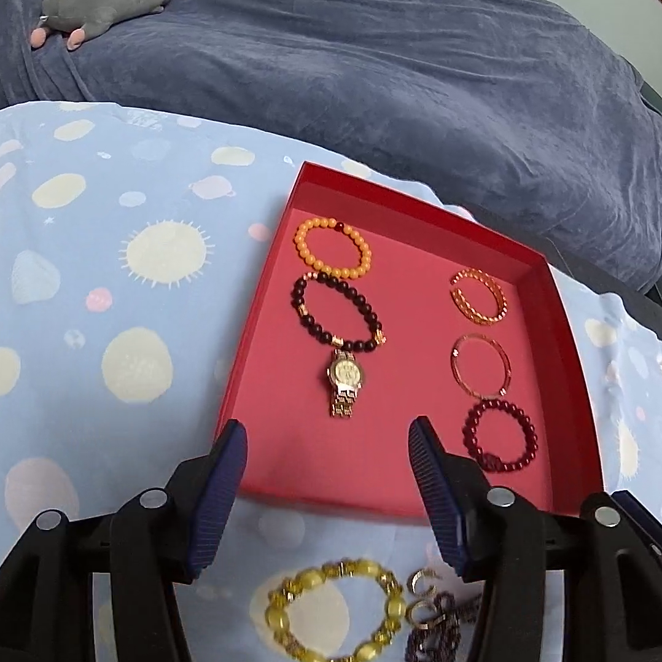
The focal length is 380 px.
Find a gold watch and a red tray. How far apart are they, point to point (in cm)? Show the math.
Gold watch: pixel (343, 374), depth ≈ 22.1 cm
Red tray: pixel (312, 457), depth ≈ 20.2 cm
Difference in the image plane ≈ 4.8 cm
Depth difference = 22.1 - 20.2 = 1.9 cm
Straight-line distance = √(difference in the image plane² + depth difference²) = √(4.8² + 1.9²) = 5.2 cm
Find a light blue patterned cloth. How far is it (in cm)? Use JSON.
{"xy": [43, 305], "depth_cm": 19.8}
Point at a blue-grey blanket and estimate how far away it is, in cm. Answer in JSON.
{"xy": [374, 44], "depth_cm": 85.0}
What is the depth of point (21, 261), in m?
0.207
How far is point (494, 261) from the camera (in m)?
0.327
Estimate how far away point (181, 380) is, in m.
0.205
